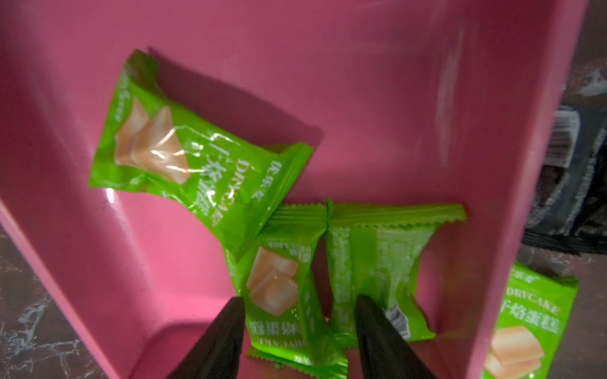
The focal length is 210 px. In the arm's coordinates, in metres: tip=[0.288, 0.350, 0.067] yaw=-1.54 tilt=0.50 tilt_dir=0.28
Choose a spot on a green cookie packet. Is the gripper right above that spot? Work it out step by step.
Green cookie packet: pixel (378, 237)
Where the gripper would land: (299, 308)
Offset right in the image ≈ 0.031 m
Offset up in the image ≈ 0.033 m
Image right, in the arm's axes = (cos(yaw), sin(yaw)) = (cos(-1.54), sin(-1.54)) = (0.031, -1.000)
Image up, in the arm's axes = (-sin(yaw), cos(yaw)) = (1.000, 0.031)
Move = offset right × image right + offset up × image up = 0.031 × (0.031, -1.000) + 0.033 × (1.000, 0.031) = (0.034, -0.030) m
New position = tip + move = (0.288, 0.350) + (0.034, -0.030) = (0.322, 0.320) m
Length of the move = √(0.034² + (-0.030)²) = 0.045 m
Lined up (within 0.02 m)? 0.045 ≥ 0.02, so no
